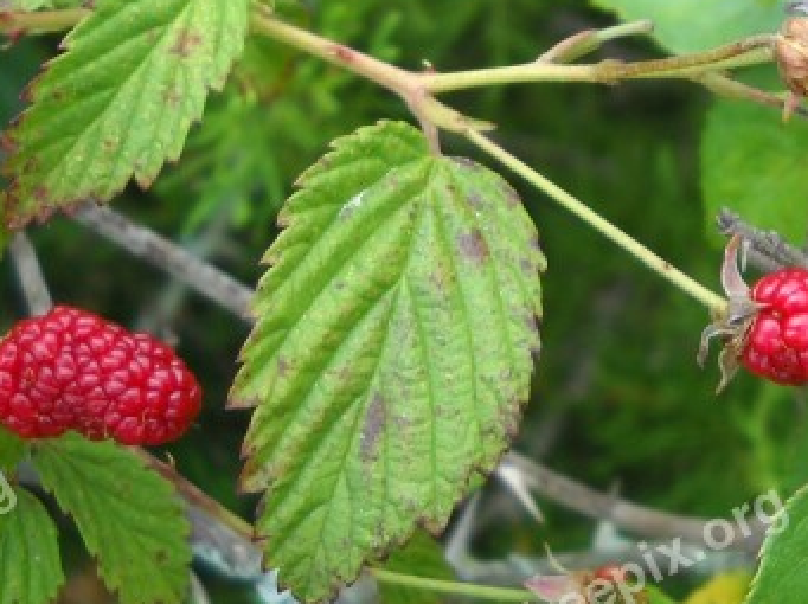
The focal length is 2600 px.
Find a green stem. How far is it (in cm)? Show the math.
Position in the image: (610, 67)
Edge pixels: (420, 86), (771, 53)
Span in the image = sqrt((771 - 420)^2 + (86 - 53)^2) = 353 px
Real span ≈ 2.9 cm
Distance from the camera = focal length * real span / span in the image = 2600 * 2.9 / 353 = 21.4 cm
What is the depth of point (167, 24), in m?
0.22
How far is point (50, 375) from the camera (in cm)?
21.3
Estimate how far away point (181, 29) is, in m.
0.22
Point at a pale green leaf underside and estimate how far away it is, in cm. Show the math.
Position in the image: (382, 351)
Edge pixels: (316, 598), (439, 157)
Span in the image = sqrt((439 - 316)^2 + (598 - 157)^2) = 458 px
Real span ≈ 3.8 cm
Distance from the camera = focal length * real span / span in the image = 2600 * 3.8 / 458 = 21.6 cm
